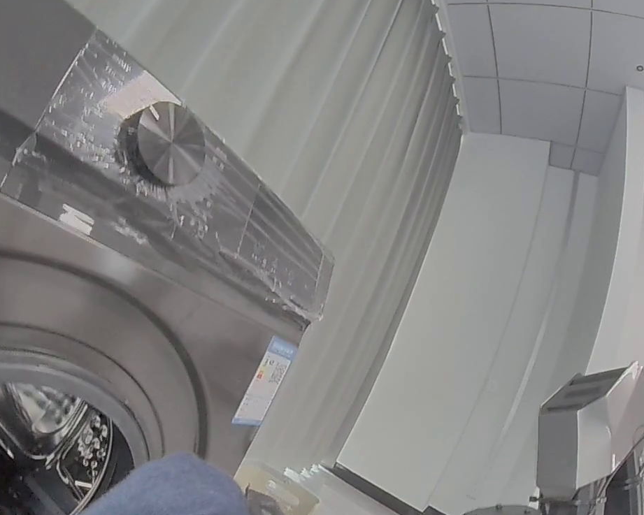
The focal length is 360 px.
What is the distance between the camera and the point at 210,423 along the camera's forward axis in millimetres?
345

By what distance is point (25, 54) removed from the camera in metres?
0.143

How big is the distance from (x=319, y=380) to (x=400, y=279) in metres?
0.933

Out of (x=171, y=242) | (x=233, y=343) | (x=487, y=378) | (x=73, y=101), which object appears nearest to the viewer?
(x=73, y=101)

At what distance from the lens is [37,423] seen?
433 mm

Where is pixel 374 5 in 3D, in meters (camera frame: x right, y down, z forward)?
(0.274, -1.094, 1.468)

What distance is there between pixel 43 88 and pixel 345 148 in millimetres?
1385

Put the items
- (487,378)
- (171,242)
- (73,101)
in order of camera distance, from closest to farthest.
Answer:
(73,101) < (171,242) < (487,378)

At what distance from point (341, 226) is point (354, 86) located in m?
0.573

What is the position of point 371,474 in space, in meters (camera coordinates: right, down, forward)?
(0.403, 1.474, 2.283)

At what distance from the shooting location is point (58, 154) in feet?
0.558

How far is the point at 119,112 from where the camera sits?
201 mm

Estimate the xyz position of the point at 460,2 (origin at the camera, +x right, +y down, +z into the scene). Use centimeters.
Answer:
(92.2, -157.3, 204.1)

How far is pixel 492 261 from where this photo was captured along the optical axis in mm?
2681

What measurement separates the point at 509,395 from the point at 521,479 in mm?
574

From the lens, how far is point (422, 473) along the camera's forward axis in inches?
87.57

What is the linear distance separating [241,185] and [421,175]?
2214mm

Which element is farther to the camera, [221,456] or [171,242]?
[221,456]

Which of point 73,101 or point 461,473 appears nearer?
point 73,101

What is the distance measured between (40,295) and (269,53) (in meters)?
1.037

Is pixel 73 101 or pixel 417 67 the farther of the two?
pixel 417 67

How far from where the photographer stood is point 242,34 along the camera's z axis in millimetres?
909

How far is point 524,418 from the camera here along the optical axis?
2.235 meters
